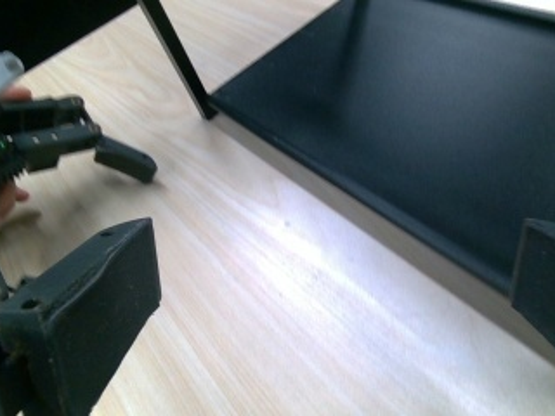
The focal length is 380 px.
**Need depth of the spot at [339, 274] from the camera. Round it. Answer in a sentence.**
It's roughly 22 cm from the lens.

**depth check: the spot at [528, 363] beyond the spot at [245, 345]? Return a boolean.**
false

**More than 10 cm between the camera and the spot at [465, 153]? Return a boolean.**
true

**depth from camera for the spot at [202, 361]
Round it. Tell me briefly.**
Maybe 21 cm.

